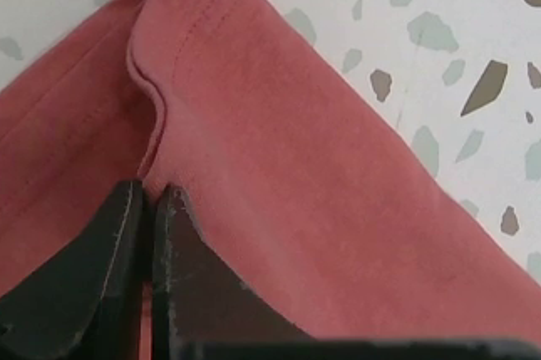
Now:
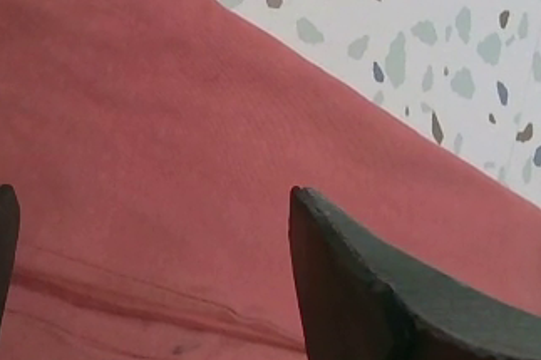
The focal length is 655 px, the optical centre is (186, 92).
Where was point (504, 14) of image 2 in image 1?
out of view
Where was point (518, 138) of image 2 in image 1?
out of view
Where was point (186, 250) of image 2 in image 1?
out of view
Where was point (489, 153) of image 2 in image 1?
out of view
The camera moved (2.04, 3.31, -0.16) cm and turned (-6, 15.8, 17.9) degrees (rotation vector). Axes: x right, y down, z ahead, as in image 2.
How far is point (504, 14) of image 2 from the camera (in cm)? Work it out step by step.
Match in image 1: out of view, so can't triangulate
Depth: about 37.4 cm
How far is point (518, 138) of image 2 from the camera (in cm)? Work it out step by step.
Match in image 1: out of view, so can't triangulate
Depth: about 38.2 cm
